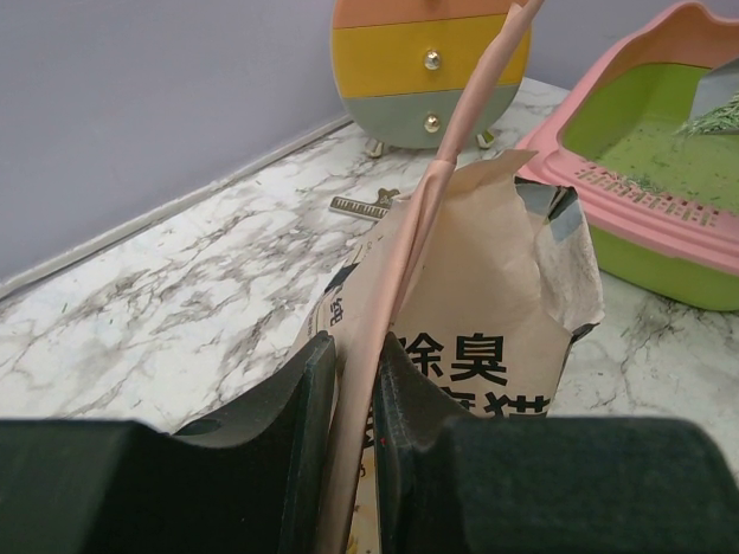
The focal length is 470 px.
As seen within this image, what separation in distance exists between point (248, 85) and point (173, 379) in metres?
0.404

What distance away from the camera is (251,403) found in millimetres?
87

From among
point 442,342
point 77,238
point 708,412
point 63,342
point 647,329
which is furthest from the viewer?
point 77,238

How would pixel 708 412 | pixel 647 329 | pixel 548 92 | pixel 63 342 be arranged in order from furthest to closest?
pixel 548 92 → pixel 63 342 → pixel 647 329 → pixel 708 412

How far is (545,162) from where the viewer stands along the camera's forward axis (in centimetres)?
43.7

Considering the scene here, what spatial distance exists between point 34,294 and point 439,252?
538 millimetres

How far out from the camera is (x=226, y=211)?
23.46 inches

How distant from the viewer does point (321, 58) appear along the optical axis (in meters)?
0.677

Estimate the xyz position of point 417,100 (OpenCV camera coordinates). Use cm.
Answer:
(5.9, -21.7, 57.1)

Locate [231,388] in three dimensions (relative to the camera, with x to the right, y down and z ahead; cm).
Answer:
(-12.1, 9.8, 40.8)

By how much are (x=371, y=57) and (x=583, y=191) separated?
288 mm

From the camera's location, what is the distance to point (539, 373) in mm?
177

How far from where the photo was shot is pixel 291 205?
1.938 ft

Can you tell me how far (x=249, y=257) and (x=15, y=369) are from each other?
24.7 centimetres

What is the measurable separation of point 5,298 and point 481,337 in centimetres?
57.0

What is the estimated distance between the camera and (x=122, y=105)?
0.535m

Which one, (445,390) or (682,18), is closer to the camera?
(445,390)

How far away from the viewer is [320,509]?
106mm

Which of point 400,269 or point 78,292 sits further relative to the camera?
point 78,292

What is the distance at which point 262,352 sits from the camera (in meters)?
0.433

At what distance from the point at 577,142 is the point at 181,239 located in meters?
0.481

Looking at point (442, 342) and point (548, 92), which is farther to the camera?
point (548, 92)

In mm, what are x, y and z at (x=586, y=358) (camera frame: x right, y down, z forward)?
(187, 70, 395)
